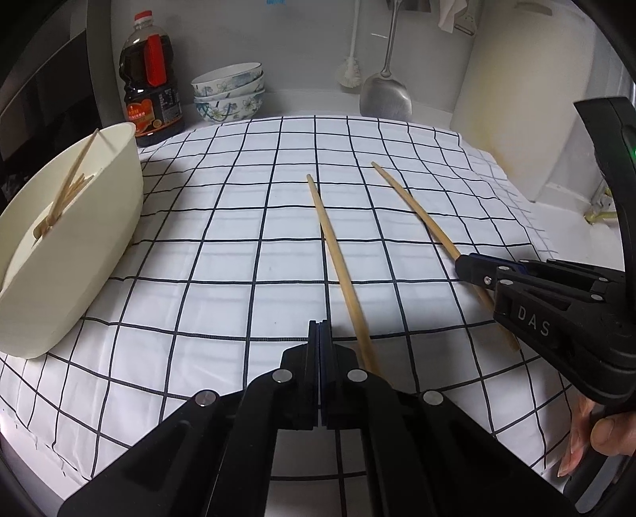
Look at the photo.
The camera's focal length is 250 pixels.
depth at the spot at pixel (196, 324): 13.2 centimeters
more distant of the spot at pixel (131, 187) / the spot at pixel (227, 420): the spot at pixel (131, 187)
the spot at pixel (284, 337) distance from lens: 13.2 centimeters
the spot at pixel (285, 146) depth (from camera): 27.6 centimeters
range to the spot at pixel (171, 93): 26.7 centimeters
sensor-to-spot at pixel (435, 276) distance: 16.7 centimeters
